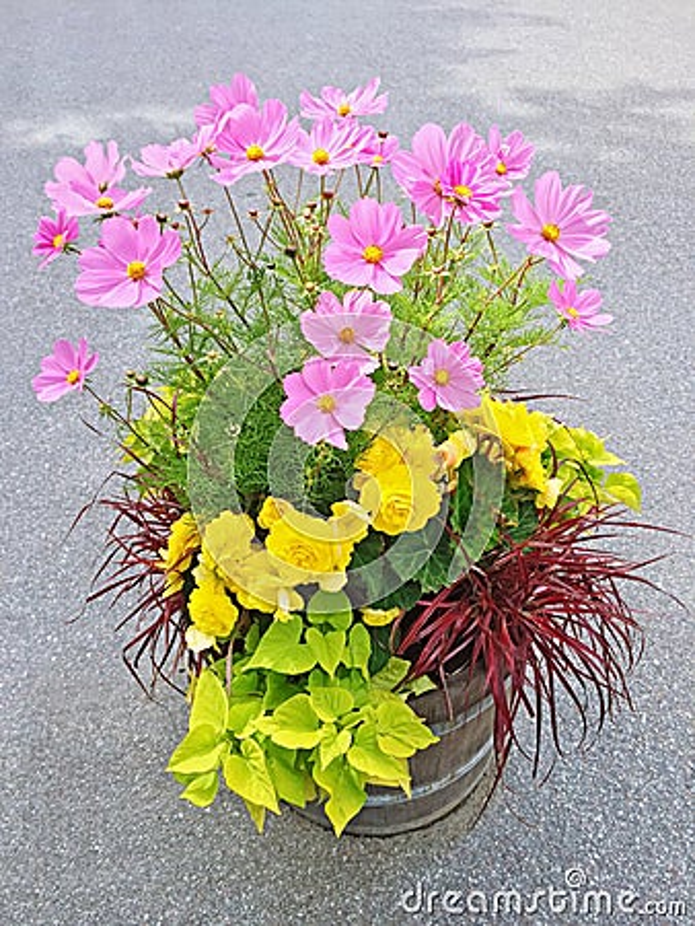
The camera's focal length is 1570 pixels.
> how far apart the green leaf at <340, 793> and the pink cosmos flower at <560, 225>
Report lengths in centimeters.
Around 54.5 centimeters.
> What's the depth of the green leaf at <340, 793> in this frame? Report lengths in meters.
Around 1.436 meters.
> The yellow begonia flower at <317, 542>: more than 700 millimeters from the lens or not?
Yep.
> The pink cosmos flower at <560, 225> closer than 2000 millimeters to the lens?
Yep.
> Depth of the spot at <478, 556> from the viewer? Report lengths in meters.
Around 1.413 meters.
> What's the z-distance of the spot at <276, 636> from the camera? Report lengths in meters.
Around 1.425 meters.
